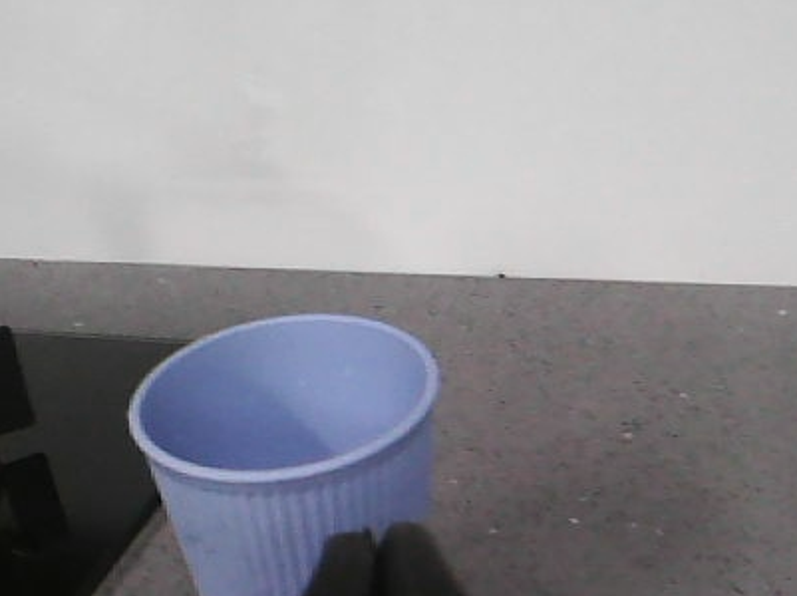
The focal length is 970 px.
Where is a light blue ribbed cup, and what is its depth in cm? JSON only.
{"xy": [283, 432], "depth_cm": 30.7}
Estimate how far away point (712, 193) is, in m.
0.502
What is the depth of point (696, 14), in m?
0.472
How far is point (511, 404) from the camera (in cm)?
43.6
